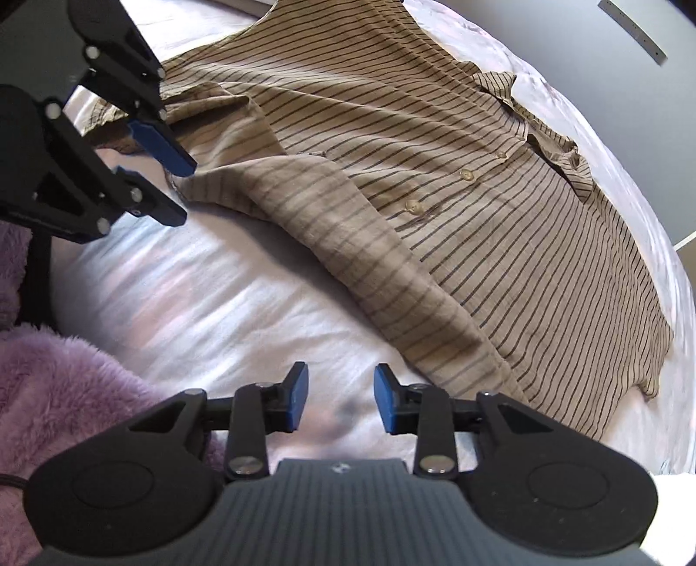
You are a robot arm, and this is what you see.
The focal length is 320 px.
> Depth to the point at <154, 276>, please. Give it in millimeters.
184 millimeters
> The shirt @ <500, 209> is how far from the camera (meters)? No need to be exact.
0.31 meters
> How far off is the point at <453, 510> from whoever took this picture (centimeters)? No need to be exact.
4 centimeters
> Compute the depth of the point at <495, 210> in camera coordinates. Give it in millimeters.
301 millimeters
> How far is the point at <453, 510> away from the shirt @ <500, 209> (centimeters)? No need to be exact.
33 centimeters
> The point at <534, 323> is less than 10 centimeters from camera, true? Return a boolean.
false
